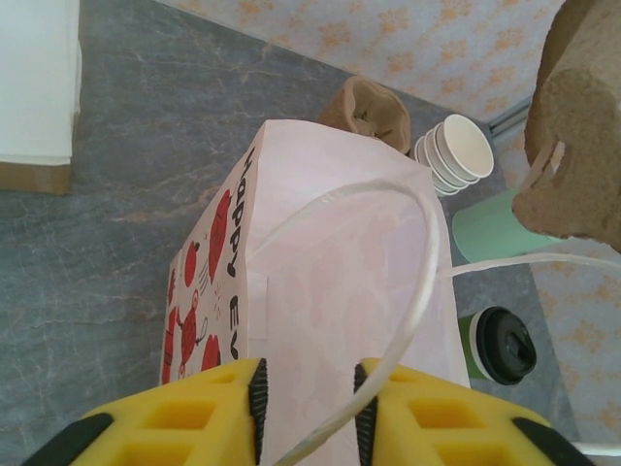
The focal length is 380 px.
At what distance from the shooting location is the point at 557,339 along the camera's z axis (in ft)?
2.473

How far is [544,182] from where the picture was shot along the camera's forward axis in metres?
0.121

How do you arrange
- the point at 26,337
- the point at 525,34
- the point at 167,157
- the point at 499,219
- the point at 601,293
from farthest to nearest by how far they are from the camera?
the point at 601,293
the point at 525,34
the point at 499,219
the point at 167,157
the point at 26,337

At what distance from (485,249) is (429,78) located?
1.152 feet

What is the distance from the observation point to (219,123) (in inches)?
19.23

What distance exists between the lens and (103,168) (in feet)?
1.297

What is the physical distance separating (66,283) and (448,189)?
44.2cm

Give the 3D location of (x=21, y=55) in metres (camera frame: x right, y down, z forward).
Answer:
(-0.248, -0.156, 0.331)

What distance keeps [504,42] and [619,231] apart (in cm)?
70.7

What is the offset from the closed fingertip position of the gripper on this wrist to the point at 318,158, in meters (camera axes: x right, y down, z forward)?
(0.006, -0.075, 0.112)

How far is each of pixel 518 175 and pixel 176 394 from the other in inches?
37.42

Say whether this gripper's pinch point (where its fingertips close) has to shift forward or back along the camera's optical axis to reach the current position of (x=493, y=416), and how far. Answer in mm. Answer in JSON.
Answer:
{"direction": "back", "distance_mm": 31}

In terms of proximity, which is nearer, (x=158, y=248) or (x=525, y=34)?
(x=158, y=248)

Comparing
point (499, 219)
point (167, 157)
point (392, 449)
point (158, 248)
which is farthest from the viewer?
point (499, 219)

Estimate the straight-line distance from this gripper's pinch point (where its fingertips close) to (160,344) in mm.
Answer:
318

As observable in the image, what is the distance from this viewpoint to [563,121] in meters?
0.108

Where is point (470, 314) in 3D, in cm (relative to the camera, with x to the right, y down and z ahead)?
(26.5, 12.9, 61.3)

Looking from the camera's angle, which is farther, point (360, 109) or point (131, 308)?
point (360, 109)

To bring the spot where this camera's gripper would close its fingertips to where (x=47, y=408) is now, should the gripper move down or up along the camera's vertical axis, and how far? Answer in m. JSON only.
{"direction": "down", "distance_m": 0.108}

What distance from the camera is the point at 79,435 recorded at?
0.187 feet

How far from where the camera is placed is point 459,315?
59.8cm

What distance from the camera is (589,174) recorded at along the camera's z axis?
0.107 m

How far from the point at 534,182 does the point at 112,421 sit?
13.3 cm

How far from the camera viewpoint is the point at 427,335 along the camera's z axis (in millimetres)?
209

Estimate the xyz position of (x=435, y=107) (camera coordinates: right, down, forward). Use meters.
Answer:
(0.263, -0.257, 0.773)

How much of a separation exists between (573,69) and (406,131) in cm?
41.5

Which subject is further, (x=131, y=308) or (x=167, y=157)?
(x=167, y=157)
